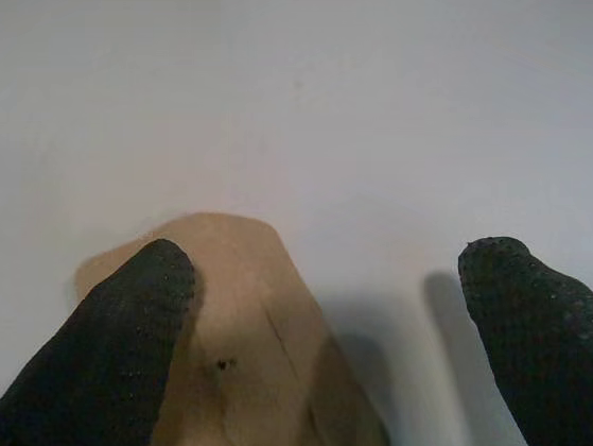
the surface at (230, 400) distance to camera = 3.9in.
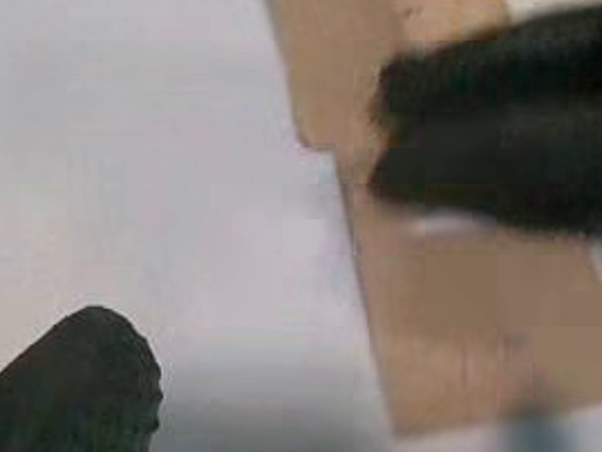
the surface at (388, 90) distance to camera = 8.5in.
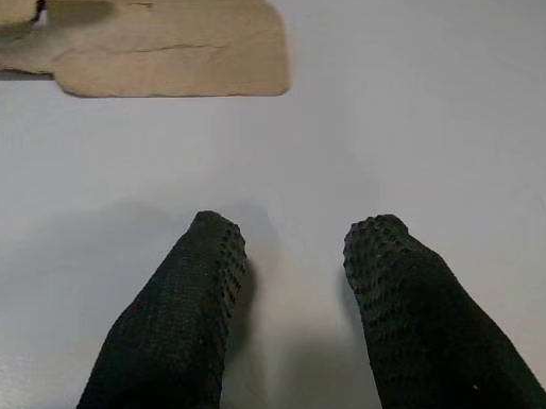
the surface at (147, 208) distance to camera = 4.7in.
